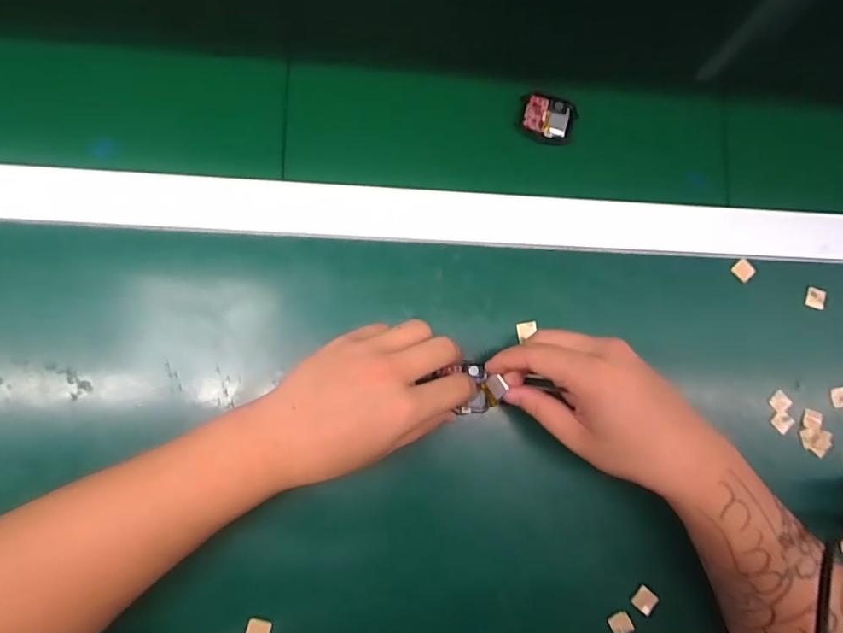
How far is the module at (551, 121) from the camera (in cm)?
39.6
